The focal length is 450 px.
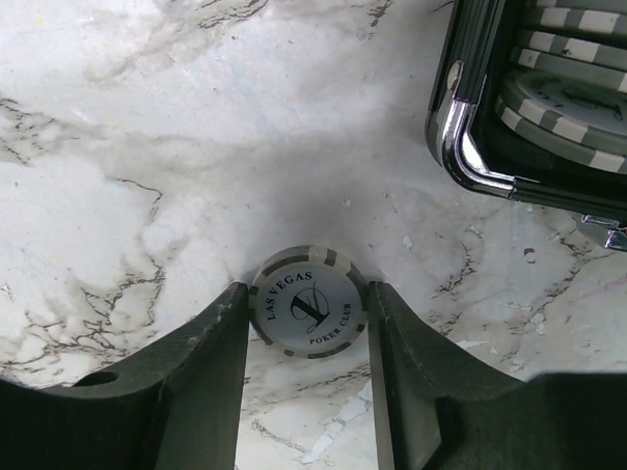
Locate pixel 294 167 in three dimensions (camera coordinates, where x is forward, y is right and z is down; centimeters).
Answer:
(13.6, -0.6, -2.0)

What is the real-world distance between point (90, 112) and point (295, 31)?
0.064 m

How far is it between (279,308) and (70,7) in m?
0.104

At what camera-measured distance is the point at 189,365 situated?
0.265 ft

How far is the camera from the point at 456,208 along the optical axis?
13.8 centimetres

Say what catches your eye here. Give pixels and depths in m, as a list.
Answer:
- grey poker chip [308,308]: 0.145 m

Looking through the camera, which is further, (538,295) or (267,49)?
(538,295)

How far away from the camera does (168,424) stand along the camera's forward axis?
63 millimetres

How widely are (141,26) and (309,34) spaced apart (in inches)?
1.81

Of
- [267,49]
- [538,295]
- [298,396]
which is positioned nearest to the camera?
[267,49]

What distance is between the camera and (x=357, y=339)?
15.8 centimetres

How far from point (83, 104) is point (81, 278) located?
59mm

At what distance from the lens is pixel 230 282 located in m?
0.153

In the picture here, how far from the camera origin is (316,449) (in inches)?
7.09

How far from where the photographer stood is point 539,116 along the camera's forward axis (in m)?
0.089

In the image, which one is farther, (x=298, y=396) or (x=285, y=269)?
(x=298, y=396)

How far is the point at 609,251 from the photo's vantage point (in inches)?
5.54

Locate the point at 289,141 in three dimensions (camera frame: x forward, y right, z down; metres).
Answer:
(0.134, -0.007, -0.028)
